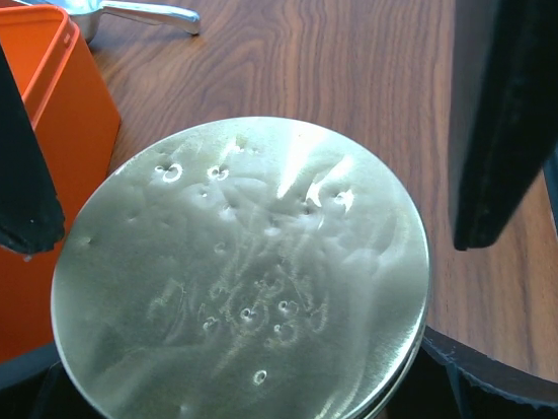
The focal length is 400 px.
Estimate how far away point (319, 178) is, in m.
0.093
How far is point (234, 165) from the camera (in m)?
0.097
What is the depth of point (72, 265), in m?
0.086
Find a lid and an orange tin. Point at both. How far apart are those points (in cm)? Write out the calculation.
Lid: pixel (245, 292), depth ≈ 8.0 cm
Orange tin: pixel (73, 125), depth ≈ 18.0 cm
Offset across the image ≈ 11.0 cm
Depth offset = 18.0 − 8.0 = 10.0 cm
Distance = √(offset across the image² + depth offset²) = √(11.0² + 10.0²) = 14.9 cm
